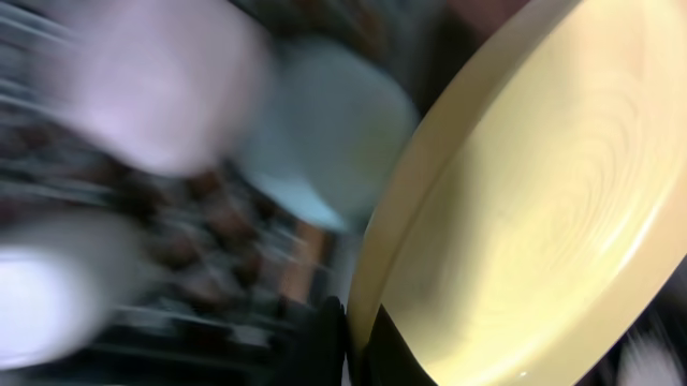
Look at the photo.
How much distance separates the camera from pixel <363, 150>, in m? 0.205 metres
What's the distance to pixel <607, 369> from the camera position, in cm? 39.3 centimetres
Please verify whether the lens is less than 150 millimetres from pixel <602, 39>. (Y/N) Y
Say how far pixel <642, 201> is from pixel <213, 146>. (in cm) 22.1 centimetres
